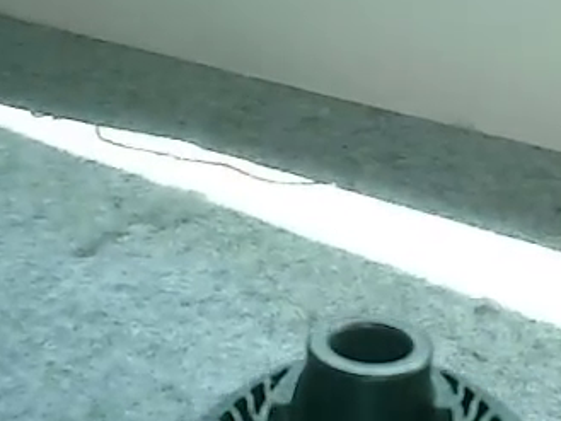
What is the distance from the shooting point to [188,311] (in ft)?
1.134

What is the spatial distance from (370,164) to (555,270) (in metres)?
0.139

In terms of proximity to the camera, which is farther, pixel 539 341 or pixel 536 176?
pixel 536 176

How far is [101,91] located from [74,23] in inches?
5.33

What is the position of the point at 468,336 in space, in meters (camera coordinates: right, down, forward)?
(0.080, 0.055, 0.323)

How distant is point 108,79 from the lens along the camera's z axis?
22.80 inches

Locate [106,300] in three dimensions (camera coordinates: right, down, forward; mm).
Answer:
(-76, 40, 355)

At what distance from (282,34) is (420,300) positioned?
27.4cm

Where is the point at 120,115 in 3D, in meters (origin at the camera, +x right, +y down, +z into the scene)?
(-0.102, -0.062, 0.528)

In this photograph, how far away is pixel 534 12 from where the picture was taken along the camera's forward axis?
1.452 feet

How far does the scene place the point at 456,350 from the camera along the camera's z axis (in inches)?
12.45

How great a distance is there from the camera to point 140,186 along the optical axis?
17.47 inches

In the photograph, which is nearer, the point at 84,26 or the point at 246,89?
the point at 246,89

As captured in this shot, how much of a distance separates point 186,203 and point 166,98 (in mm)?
145

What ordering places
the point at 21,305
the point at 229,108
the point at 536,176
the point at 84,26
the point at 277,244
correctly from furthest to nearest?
1. the point at 84,26
2. the point at 229,108
3. the point at 536,176
4. the point at 277,244
5. the point at 21,305

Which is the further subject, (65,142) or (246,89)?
(246,89)

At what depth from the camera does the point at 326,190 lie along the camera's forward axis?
0.437m

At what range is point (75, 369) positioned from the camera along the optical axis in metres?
0.319

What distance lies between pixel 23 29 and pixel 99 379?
0.440m

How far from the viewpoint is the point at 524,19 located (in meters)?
0.448

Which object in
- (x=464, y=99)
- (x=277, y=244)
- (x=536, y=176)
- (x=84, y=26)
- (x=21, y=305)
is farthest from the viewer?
(x=84, y=26)

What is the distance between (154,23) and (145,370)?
371mm

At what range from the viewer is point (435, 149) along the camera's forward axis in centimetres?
47.6
